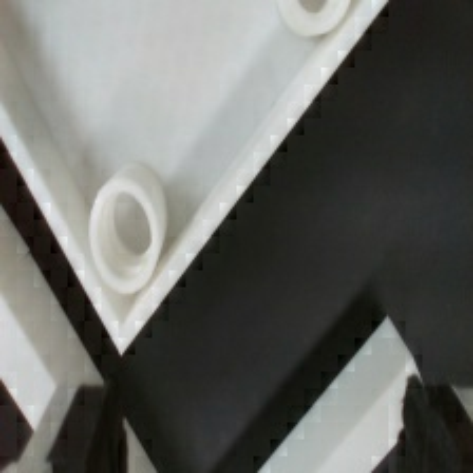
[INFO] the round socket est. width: 0.036 metres
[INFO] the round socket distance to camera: 0.188 metres
